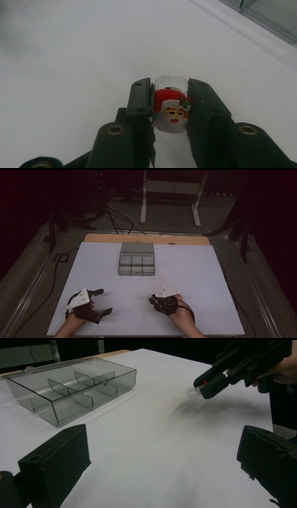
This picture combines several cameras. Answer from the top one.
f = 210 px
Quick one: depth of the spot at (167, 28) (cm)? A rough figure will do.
That's 20cm.
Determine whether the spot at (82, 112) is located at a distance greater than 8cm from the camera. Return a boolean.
True
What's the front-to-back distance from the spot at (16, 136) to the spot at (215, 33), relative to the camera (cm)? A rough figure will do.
5cm behind.
